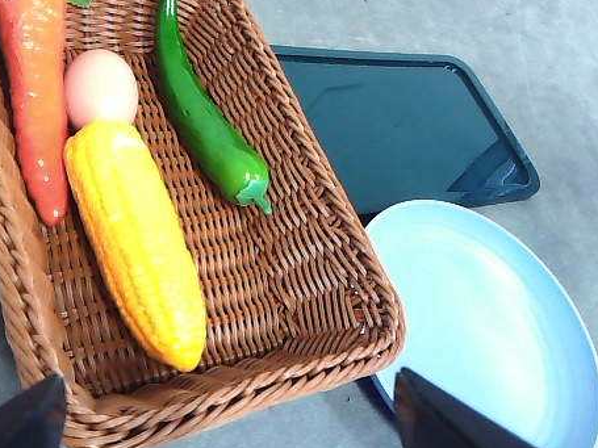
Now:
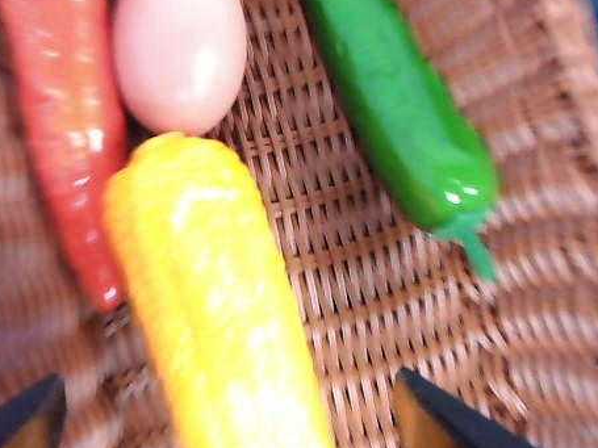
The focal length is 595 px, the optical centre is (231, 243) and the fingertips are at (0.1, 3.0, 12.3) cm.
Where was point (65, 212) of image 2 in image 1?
[34, 163]
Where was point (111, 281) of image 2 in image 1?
[55, 206]
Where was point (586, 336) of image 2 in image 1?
[319, 249]
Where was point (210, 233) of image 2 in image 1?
[132, 161]
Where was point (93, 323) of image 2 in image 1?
[39, 241]
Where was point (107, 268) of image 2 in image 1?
[54, 198]
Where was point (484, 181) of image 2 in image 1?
[262, 169]
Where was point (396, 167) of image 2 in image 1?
[218, 165]
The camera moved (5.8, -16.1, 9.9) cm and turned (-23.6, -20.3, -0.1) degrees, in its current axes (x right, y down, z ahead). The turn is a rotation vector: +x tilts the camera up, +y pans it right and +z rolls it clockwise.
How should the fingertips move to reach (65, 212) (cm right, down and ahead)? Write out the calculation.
In image 1: (34, 163)
Lens distortion: small
Corrected for the turn = (34, 163) rotated by (23.6, 20.3, 0.1) degrees = (242, -108)
Disparity in y = -108 − 212 = -320 px
Pixels from centre = -108 − 243 = -351 px
Depth = (focal length × move down − pixels from centre × move ahead) ÷ disparity = (595 × (-16.1) − (-351) × 9.9) ÷ (-320) = (-9579.5 − (-3474.9)) ÷ (-320) = -6104.6 ÷ (-320) = 19.1 cm
Right of the camera = (x − centre x) × depth ÷ focal length = (65 − 231) × 19.1 ÷ 595 = -5.3 cm
Down from the camera = (y − centre y) × depth ÷ focal length = (212 − 243) × 19.1 ÷ 595 = -1.0 cm
Offset = (right, down, depth) − fingertips = (-5.3, -1.0, 19.1) − (0.1, 3.0, 12.3) = (-5.4, -4.0, 6.8) cm
Would the fingertips close on that exact spot? no
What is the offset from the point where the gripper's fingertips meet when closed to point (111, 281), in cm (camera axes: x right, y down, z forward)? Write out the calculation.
In image 1: (55, 206)
Lens distortion: small
Corrected for the turn = (55, 206) rotated by (23.6, 20.3, 0.1) degrees = (266, -57)
Disparity in y = -57 − 281 = -338 px
Pixels from centre = -57 − 243 = -300 px
Depth = (focal length × move down − pixels from centre × move ahead) ÷ disparity = (595 × (-16.1) − (-300) × 9.9) ÷ (-338) = (-9579.5 − (-2970)) ÷ (-338) = -6609.5 ÷ (-338) = 19.6 cm
Right of the camera = (x − centre x) × depth ÷ focal length = (111 − 231) × 19.6 ÷ 595 = -4.0 cm
Down from the camera = (y − centre y) × depth ÷ focal length = (281 − 243) × 19.6 ÷ 595 = 1.3 cm
Offset = (right, down, depth) − fingertips = (-4.0, 1.3, 19.6) − (0.1, 3.0, 12.3) = (-4.1, -1.7, 7.3) cm
Would the fingertips close on that exact spot? no
